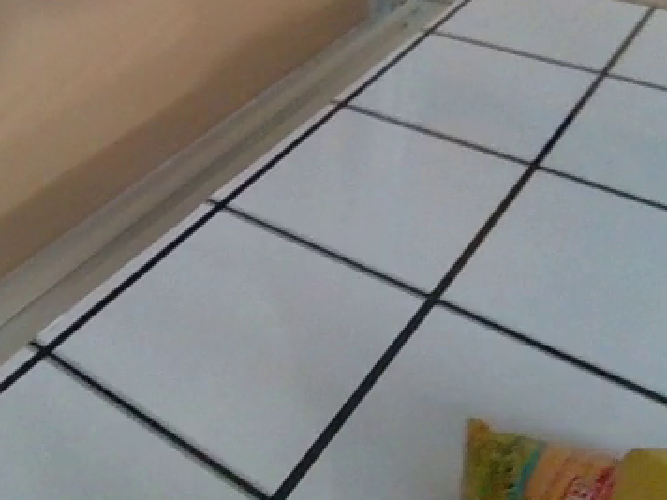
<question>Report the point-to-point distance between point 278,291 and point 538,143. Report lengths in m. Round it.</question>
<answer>Roughly 0.16 m</answer>
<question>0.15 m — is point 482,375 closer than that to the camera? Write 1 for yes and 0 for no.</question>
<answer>0</answer>
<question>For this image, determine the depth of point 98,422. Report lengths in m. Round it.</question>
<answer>Roughly 0.23 m</answer>
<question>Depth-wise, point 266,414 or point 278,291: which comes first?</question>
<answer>Point 266,414</answer>
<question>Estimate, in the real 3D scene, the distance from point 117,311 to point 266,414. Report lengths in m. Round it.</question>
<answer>Roughly 0.07 m</answer>
